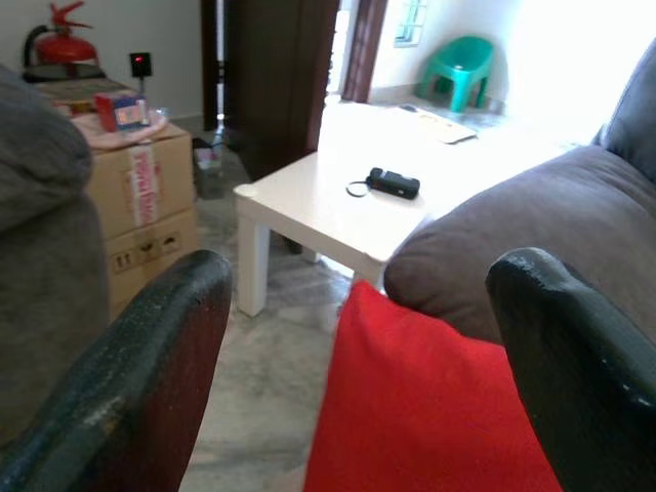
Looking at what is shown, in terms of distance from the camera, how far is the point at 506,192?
1.666 feet

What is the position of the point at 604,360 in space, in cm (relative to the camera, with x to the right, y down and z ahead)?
(4.2, 1.7, 6.2)

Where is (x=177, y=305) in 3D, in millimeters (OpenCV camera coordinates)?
(-26, 10, 71)

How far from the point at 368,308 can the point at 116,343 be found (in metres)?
0.303

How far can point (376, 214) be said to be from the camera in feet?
2.768

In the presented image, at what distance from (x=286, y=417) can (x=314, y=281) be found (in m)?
0.407

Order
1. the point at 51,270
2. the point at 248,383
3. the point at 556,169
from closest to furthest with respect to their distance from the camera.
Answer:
the point at 51,270 → the point at 556,169 → the point at 248,383

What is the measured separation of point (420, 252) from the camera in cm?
39.9

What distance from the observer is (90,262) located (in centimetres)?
59.1

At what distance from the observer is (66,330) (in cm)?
61.4

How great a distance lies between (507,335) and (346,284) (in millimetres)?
1080

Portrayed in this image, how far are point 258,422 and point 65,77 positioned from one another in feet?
3.081

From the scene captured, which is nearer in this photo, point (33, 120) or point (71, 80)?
point (33, 120)

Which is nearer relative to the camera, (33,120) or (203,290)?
(203,290)

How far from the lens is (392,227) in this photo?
0.818 metres

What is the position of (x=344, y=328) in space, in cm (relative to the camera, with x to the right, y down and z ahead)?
(1.2, 7.0, 35.5)

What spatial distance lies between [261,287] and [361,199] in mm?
322

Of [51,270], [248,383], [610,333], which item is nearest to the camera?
[610,333]

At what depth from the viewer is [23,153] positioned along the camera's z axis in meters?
0.448

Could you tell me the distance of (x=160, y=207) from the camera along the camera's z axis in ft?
2.886

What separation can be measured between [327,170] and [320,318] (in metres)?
0.371

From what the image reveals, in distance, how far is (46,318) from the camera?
0.580 m

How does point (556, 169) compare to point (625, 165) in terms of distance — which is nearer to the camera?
point (556, 169)
